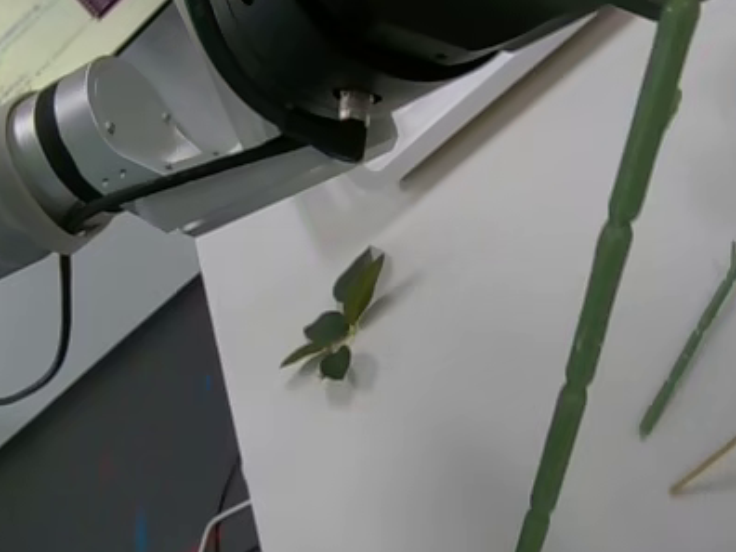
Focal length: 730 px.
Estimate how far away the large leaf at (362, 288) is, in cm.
59.4
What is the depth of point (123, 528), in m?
2.008
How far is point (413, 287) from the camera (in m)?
0.579
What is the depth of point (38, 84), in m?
1.785
